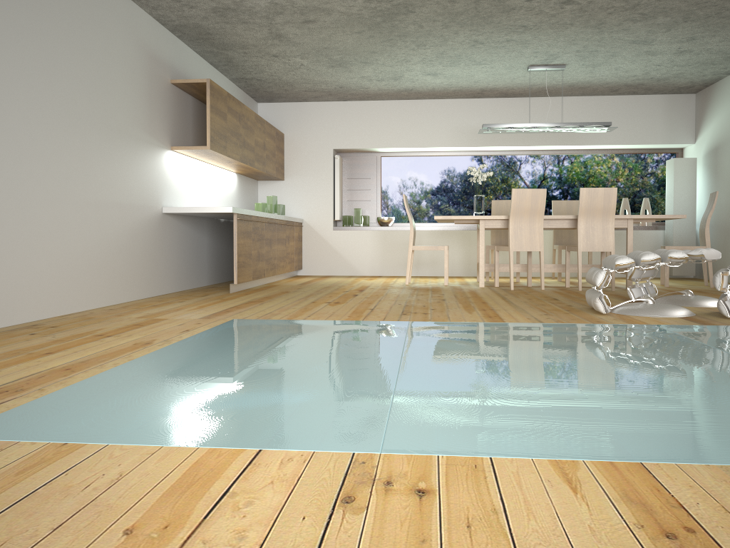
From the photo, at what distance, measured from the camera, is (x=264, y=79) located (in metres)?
7.68

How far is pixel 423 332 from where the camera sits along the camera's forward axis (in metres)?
3.40

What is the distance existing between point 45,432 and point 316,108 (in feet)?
25.3

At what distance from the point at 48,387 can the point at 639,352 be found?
7.80 ft

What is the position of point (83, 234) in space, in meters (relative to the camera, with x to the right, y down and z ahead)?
(-1.98, -0.14, 4.44)

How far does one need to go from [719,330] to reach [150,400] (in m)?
3.03

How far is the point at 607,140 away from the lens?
8.53m

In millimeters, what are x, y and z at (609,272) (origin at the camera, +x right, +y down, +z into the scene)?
(1613, 118, 4175)

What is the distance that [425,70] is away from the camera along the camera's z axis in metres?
7.28

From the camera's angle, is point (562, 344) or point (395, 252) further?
point (395, 252)

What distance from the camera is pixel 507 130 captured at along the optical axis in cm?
712

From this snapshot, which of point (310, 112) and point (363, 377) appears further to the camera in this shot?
point (310, 112)

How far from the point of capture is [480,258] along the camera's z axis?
22.0 ft

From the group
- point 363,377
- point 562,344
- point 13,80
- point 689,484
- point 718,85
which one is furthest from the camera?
point 718,85

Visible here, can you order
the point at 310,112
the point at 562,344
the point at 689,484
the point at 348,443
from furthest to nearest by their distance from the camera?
the point at 310,112
the point at 562,344
the point at 348,443
the point at 689,484

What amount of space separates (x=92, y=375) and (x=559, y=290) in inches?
194

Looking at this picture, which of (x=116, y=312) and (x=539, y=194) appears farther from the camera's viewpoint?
(x=539, y=194)

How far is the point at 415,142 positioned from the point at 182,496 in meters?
7.90

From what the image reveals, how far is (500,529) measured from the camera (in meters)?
1.09

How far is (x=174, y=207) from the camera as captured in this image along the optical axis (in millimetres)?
5748

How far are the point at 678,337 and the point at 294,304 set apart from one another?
2.74m

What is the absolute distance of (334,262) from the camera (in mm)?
8934

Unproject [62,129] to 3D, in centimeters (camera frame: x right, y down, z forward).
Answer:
(-200, -83, 418)
